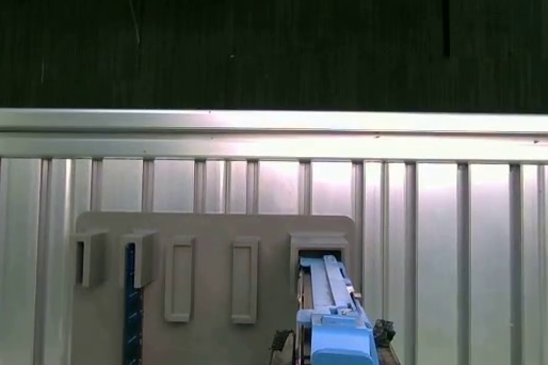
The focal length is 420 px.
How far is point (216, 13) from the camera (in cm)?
113.5
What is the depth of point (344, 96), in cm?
111.3
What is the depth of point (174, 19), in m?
1.139
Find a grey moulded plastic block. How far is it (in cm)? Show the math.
Position in the image: (245, 247)
Opposite edges: (243, 323), (246, 237)
Size in pixels = √((246 - 243)² + (323 - 237)²) = 86 px
Physical size ≈ 6.0 cm
Depth = focal length · physical size / size in pixels = 420 · 6.0 / 86 = 29.3 cm
